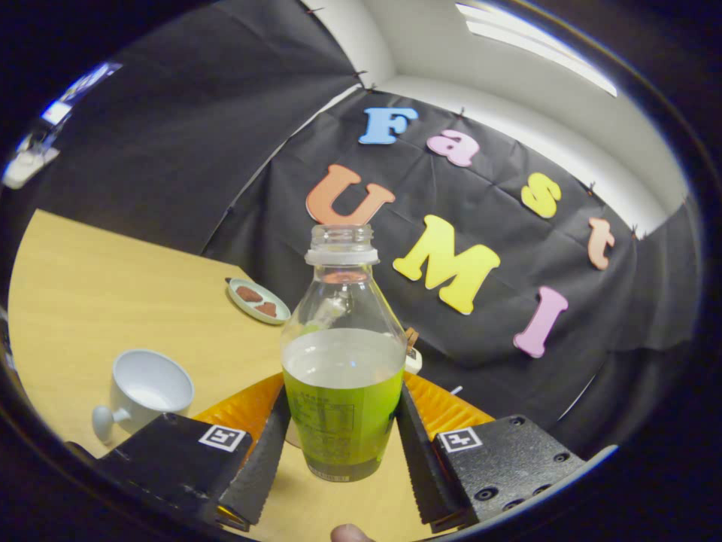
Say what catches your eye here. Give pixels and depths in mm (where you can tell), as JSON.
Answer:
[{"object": "white cup", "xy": [148, 391]}, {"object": "bottle", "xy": [344, 361], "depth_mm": 90}, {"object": "wooden table", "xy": [107, 278]}, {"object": "orange ribbed coaster", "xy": [453, 410], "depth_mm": 84}, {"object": "small pale plate", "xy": [259, 301], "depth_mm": 692}]

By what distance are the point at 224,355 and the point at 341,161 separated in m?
0.918

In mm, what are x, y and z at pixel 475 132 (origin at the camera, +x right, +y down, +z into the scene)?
(578, -784, 898)

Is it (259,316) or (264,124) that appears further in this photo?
(264,124)

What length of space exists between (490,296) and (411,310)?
0.955ft

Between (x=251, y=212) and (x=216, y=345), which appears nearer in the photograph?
(x=216, y=345)

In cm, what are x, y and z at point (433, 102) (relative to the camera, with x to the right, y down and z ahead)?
(42.2, -106.9, 97.0)

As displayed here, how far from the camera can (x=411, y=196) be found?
2.842 feet

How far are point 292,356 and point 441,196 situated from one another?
0.905 metres

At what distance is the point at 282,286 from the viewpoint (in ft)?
2.742

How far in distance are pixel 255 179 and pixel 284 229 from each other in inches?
13.57

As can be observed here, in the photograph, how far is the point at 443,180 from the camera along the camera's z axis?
0.861 meters

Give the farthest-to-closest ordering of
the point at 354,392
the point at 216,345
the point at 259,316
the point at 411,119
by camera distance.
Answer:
1. the point at 411,119
2. the point at 259,316
3. the point at 216,345
4. the point at 354,392

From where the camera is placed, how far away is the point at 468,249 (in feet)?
2.621

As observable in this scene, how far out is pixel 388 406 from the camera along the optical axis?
9.7 centimetres

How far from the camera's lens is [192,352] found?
319 mm

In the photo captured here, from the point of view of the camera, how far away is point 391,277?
0.816 metres

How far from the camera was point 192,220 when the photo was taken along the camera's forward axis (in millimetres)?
788
